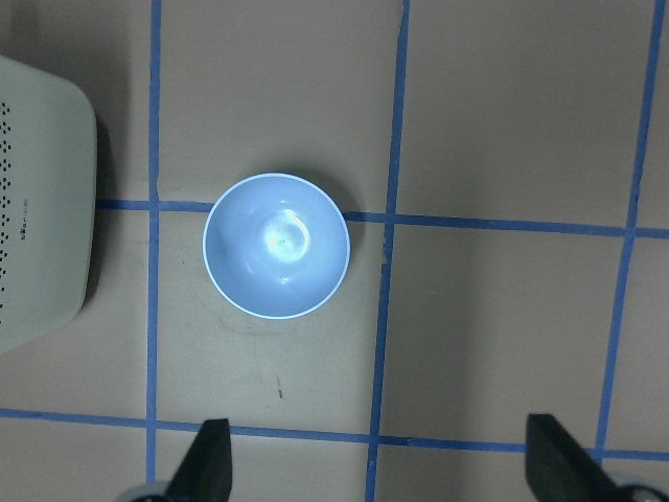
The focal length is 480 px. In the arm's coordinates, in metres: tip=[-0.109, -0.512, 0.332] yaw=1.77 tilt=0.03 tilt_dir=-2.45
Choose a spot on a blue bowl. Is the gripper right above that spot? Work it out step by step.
Blue bowl: pixel (275, 240)
Going straight down, the gripper lands at: (357, 280)
Error right in the picture ≈ -0.083 m
Error up in the picture ≈ 0.044 m
Picture right, in the arm's axes = (cos(yaw), sin(yaw)) = (cos(1.77), sin(1.77)) = (-0.198, 0.980)
Picture up, in the arm's axes = (-sin(yaw), cos(yaw)) = (-0.980, -0.198)
Move = error right · picture right + error up · picture up = -0.083 · (-0.198, 0.980) + 0.044 · (-0.980, -0.198) = (-0.027, -0.090) m
New position = tip + move = (-0.109, -0.512) + (-0.027, -0.090) = (-0.136, -0.602) m
Distance to move = √((-0.027)² + (-0.090)²) = 0.094 m
Lined up (within 0.02 m)? 0.094 ≥ 0.02, so no
